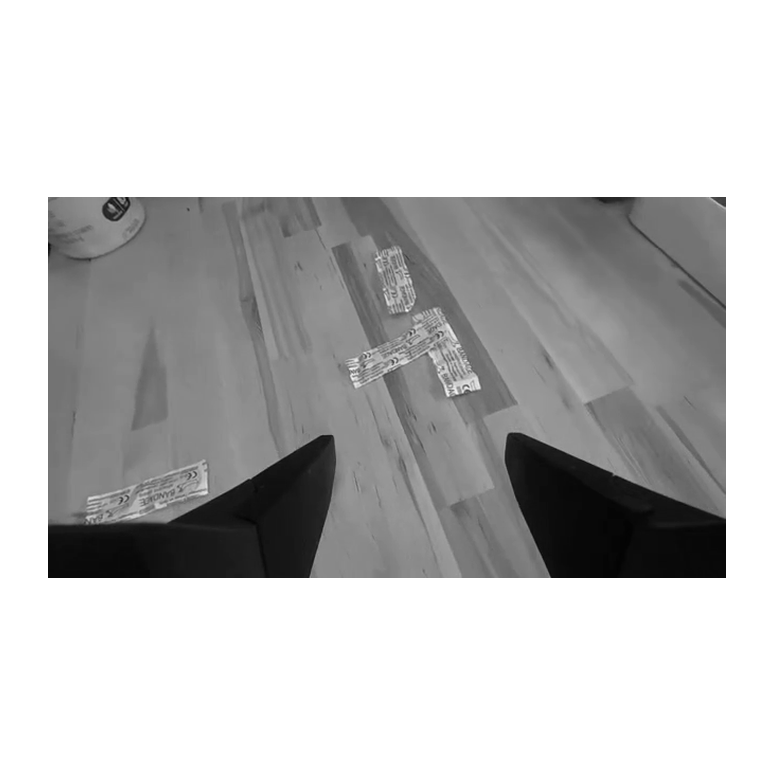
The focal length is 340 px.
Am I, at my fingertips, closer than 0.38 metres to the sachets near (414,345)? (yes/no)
Yes
